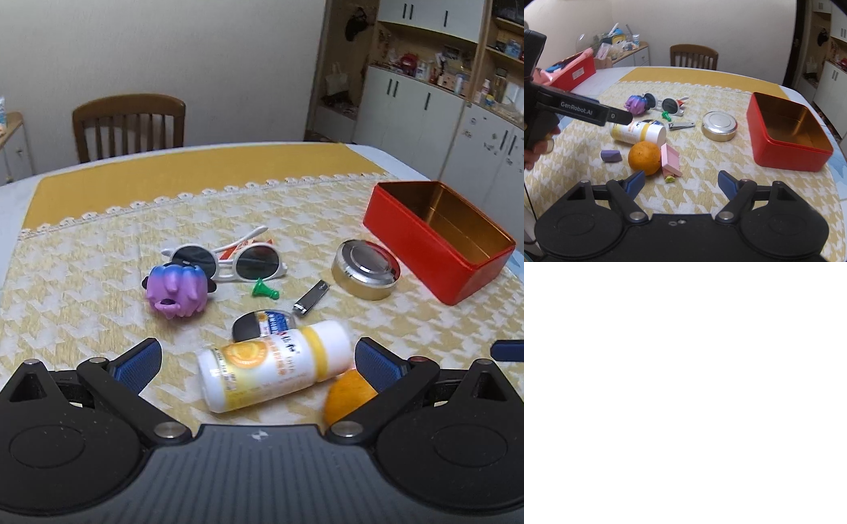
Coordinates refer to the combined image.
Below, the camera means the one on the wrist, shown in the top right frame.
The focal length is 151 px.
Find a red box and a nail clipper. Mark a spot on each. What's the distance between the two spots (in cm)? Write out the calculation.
Red box: at (786, 132), depth ~ 31.1 cm
Nail clipper: at (682, 125), depth ~ 31.9 cm
Gap in the image plane ~ 26.1 cm
Depth gap = 31.9 - 31.1 = 0.8 cm
Distance = sqrt(gap in the image plane**2 + depth gap**2) = sqrt(26.1**2 + 0.8**2) = 26.1 cm
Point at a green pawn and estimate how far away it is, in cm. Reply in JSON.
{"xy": [666, 116], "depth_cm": 34.1}
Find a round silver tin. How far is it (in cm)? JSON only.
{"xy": [719, 125], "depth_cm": 29.2}
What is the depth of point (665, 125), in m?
0.331
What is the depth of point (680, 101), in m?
0.370
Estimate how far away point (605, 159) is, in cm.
24.2
